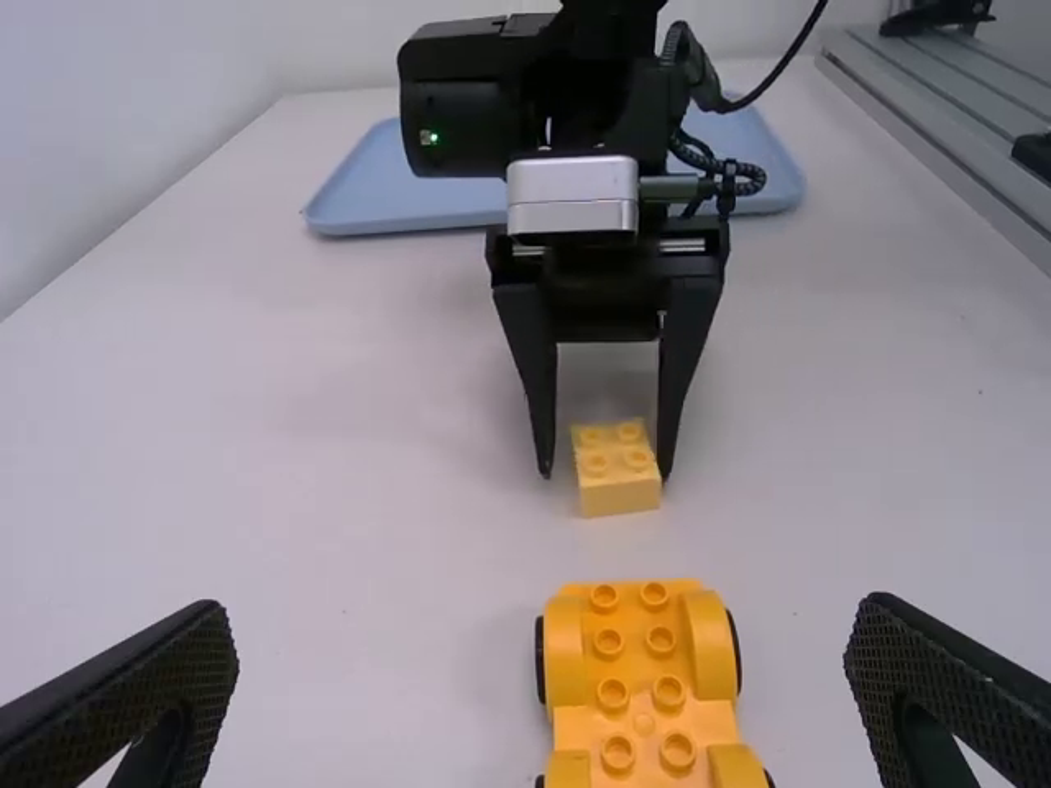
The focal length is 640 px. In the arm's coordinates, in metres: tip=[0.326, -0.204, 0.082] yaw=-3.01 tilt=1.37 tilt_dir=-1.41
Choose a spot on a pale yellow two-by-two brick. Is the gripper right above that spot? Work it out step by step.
Pale yellow two-by-two brick: pixel (618, 476)
Spot straight below the gripper: below the picture
Gap right in the picture ≈ 0.016 m
Gap up in the picture ≈ 0.130 m
Picture right, in the arm's axes = (cos(yaw), sin(yaw)) = (cos(-3.01), sin(-3.01)) = (-0.991, -0.131)
Picture up, in the arm's axes = (-sin(yaw), cos(yaw)) = (0.131, -0.991)
Move = gap right * picture right + gap up * picture up = 0.016 * (-0.991, -0.131) + 0.130 * (0.131, -0.991) = (0.001, -0.131) m
Goal = tip + move = (0.326, -0.204) + (0.001, -0.131) = (0.327, -0.335) m
Distance to move = sqrt(0.001^2 + (-0.131)^2) = 0.131 m
Lined up (within 0.02 m)? 0.131 >= 0.02, so no
